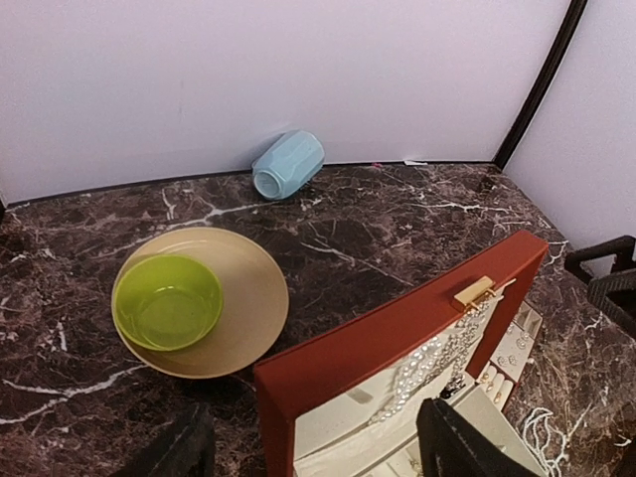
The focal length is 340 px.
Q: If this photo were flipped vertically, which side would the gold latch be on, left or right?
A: Right.
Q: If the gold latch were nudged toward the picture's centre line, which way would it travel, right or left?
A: Left.
